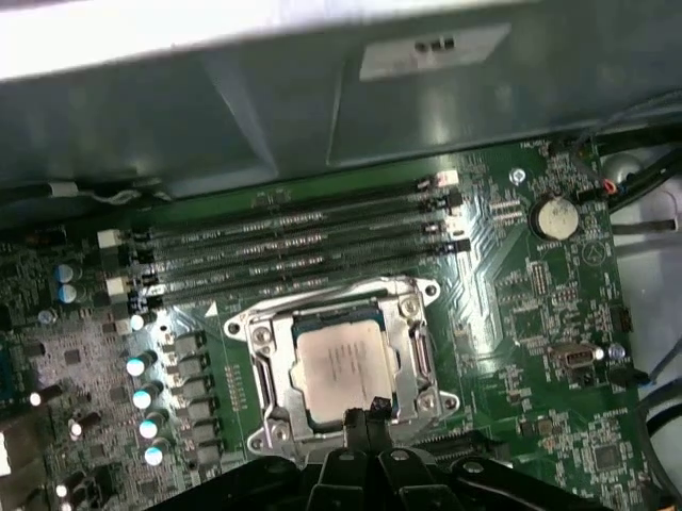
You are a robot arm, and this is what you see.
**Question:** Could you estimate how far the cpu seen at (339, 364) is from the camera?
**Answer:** Maybe 19.5 cm.

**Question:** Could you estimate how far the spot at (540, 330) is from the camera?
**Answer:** Maybe 20.9 cm.

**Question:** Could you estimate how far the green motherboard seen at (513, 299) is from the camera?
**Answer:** Maybe 20.8 cm.

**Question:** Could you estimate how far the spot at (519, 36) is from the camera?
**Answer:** Maybe 9.0 cm.

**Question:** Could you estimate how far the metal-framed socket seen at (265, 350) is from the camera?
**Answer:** Maybe 19.8 cm.

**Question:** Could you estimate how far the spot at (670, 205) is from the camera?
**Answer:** Maybe 22.9 cm.

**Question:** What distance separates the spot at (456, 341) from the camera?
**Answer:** Estimated at 20.7 cm.

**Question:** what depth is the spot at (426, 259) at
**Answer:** The depth is 20.4 cm.

